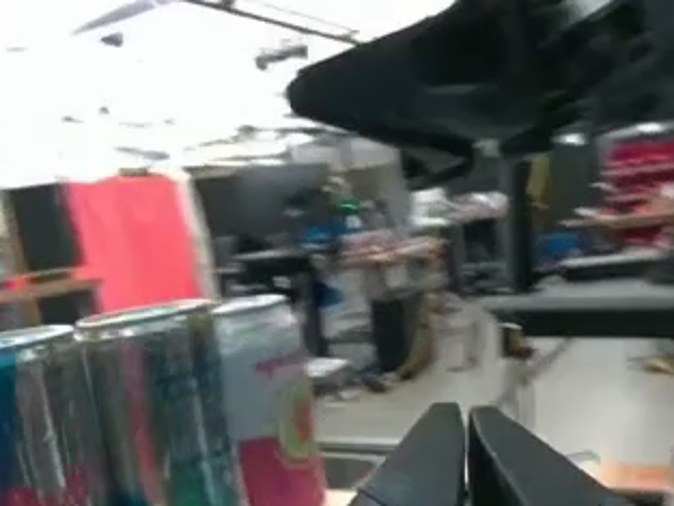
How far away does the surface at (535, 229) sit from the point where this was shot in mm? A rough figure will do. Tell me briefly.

1127 mm from the camera.

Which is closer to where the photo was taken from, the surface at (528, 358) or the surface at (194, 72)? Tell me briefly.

the surface at (528, 358)

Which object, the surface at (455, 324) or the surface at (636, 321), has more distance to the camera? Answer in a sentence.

The surface at (455, 324) is further.

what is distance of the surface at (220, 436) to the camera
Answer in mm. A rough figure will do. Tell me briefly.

Roughly 286 mm.

